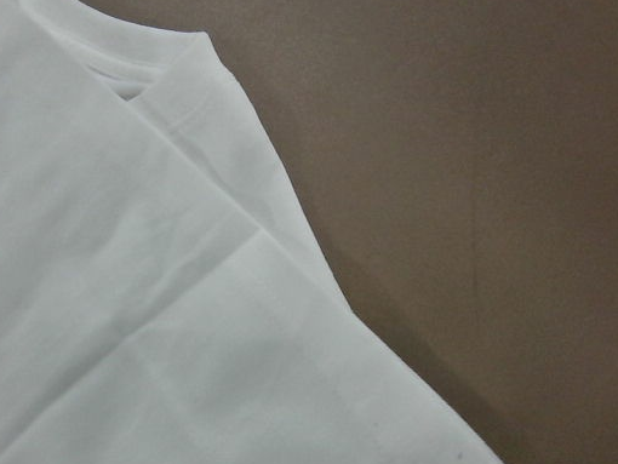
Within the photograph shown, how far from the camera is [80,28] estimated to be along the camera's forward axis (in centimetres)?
24.5

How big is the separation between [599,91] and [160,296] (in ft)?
0.58

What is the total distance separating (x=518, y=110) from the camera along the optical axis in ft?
0.69

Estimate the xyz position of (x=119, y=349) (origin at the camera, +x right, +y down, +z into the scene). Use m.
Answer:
(-0.068, 0.042, 0.201)

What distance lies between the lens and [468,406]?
18.6 centimetres

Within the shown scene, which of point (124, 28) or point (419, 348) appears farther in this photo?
point (124, 28)

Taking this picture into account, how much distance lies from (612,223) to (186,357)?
0.15 metres

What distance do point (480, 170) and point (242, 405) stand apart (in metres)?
0.12

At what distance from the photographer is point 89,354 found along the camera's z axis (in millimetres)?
202

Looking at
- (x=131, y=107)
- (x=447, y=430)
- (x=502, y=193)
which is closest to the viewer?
(x=447, y=430)

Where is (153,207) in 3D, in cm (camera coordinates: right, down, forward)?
(-6.0, -0.9, 21.3)

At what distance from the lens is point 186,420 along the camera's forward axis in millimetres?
191

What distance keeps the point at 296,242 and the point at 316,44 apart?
0.09m

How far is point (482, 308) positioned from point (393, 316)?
0.03 m

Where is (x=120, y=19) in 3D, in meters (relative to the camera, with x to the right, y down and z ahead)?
(-0.083, -0.094, 0.244)

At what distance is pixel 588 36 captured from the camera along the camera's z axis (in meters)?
0.21

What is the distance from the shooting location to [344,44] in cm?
22.7

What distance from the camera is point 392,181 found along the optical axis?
0.21m

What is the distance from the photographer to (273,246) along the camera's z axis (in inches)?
7.99

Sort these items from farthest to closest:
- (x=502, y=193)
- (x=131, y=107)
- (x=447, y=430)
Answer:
1. (x=131, y=107)
2. (x=502, y=193)
3. (x=447, y=430)

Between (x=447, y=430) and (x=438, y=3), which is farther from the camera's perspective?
(x=438, y=3)

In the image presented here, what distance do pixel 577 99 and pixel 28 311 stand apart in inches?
8.64

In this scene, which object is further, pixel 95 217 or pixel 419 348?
pixel 95 217
